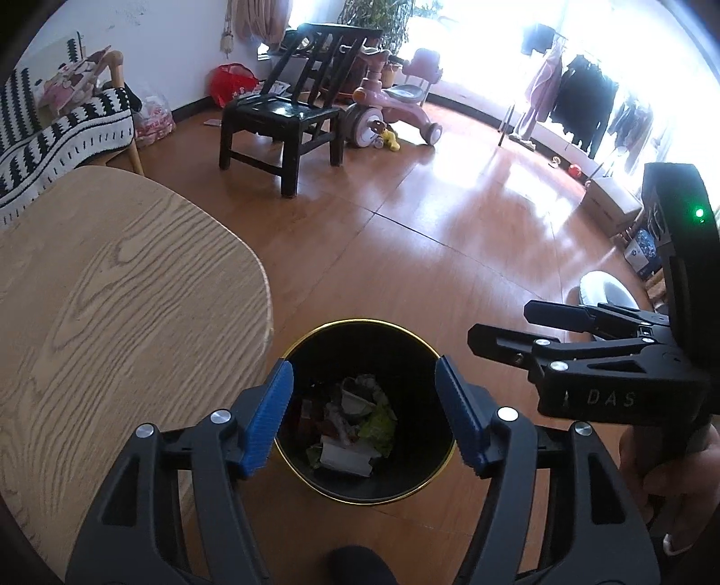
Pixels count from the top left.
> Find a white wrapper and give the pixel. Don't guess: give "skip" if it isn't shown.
<347, 456>
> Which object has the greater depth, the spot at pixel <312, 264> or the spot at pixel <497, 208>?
The spot at pixel <497, 208>.
